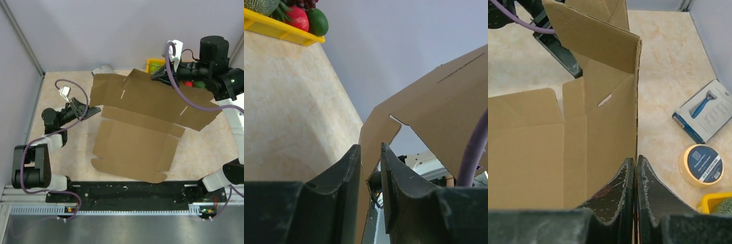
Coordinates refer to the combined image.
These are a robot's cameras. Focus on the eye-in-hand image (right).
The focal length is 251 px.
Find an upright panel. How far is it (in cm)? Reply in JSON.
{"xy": [515, 147], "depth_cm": 45.9}
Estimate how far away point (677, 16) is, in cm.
86.4
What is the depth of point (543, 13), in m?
0.374
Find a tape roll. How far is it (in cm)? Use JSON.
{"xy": [702, 164], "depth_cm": 60.8}
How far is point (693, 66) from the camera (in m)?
0.787
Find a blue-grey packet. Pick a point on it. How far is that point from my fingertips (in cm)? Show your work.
Where the fingertips would meet: pixel (636, 164), depth: about 14.9 cm
Blue-grey packet: pixel (707, 110), depth: about 68.4 cm
Forward = object depth - fingertip depth = 68.4 - 14.9 = 53.5 cm
Right of the fingertips: about 17.9 cm
Down from the fingertips: about -7.2 cm
Total distance = sqrt(forward^2 + right^2 + down^2) = sqrt(53.5^2 + 17.9^2 + (-7.2)^2) = 56.9 cm
